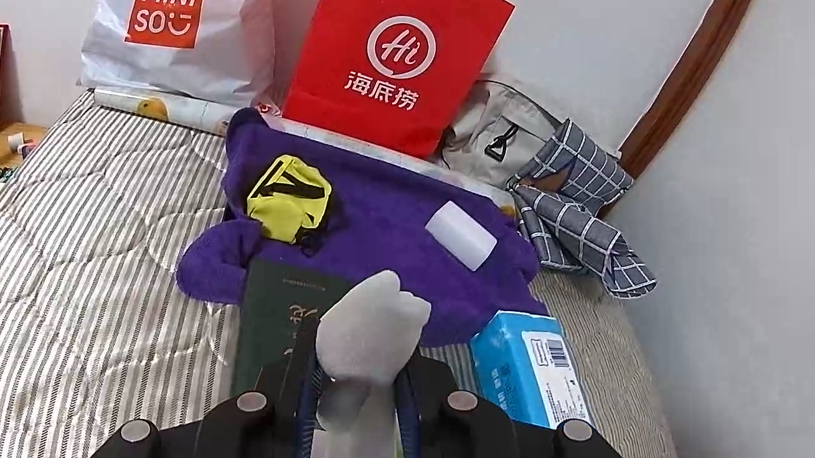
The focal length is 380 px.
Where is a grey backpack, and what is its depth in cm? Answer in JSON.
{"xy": [498, 135], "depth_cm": 54.2}
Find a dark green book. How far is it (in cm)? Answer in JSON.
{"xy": [277, 322], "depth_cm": 23.3}
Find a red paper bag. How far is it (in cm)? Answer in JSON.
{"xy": [398, 48], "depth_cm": 43.2}
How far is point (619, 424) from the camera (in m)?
0.364
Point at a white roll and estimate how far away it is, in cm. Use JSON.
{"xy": [461, 235], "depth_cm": 43.3}
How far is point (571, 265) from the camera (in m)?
0.503
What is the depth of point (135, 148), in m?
0.366
